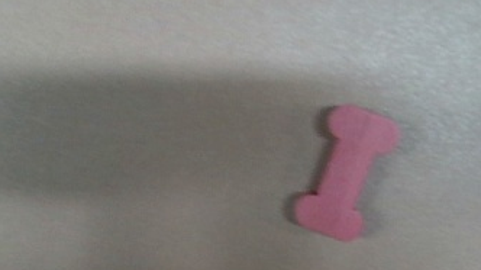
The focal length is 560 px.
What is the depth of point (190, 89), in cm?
14.1
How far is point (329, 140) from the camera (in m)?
0.141
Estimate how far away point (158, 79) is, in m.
0.141
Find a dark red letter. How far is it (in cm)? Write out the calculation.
Location: (346, 170)
Edge pixels: (323, 233), (367, 109)
Size in the image = sqrt((367 - 323)^2 + (233 - 109)^2) = 132 px
Real size: about 3.2 cm
Distance = focal length * real size / size in the image = 560 * 3.2 / 132 = 13.6 cm
